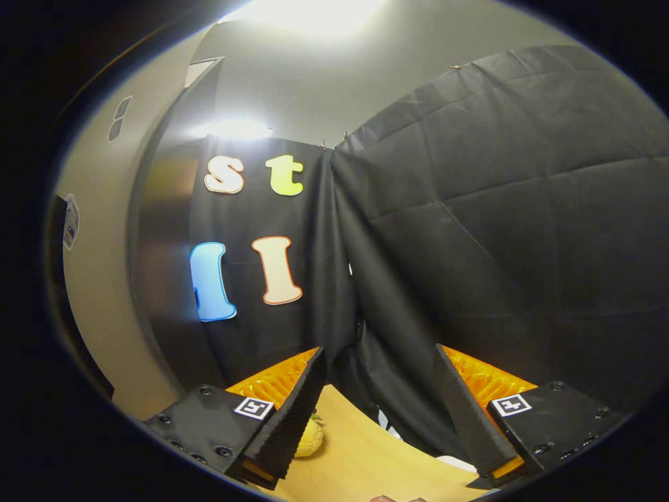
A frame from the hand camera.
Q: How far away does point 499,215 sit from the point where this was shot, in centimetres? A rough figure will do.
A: Roughly 40cm from the viewpoint.
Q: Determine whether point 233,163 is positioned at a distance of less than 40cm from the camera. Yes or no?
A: no
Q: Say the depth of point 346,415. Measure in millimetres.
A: It's about 538mm away.
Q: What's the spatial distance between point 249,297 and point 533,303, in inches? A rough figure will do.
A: Roughly 35in.
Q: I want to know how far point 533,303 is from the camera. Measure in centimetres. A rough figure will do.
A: I'd estimate 33cm.
